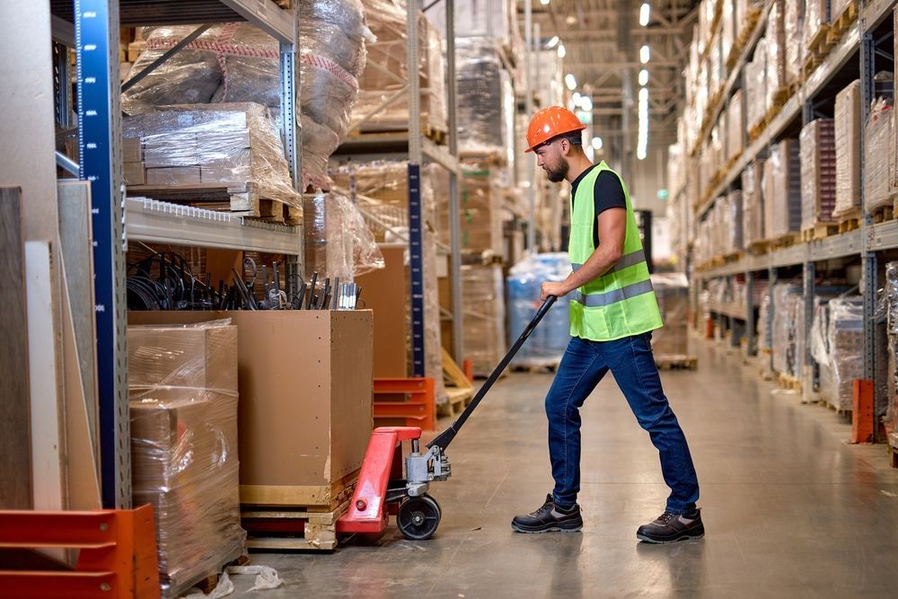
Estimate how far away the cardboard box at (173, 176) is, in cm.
414.8
